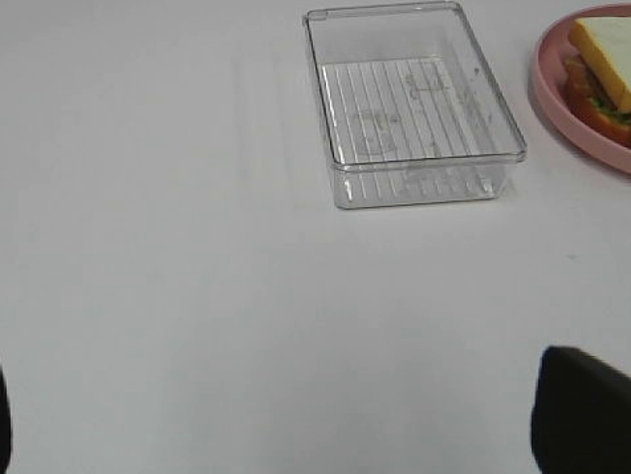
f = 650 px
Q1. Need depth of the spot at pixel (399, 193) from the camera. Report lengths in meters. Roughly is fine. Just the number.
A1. 0.47

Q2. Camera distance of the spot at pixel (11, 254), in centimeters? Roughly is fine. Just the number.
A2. 43

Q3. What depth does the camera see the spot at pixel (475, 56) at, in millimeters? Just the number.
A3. 519

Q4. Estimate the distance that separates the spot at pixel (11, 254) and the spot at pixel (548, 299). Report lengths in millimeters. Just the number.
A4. 355

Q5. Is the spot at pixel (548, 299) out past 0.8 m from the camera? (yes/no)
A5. No.

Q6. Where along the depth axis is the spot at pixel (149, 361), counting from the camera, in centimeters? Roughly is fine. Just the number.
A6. 39

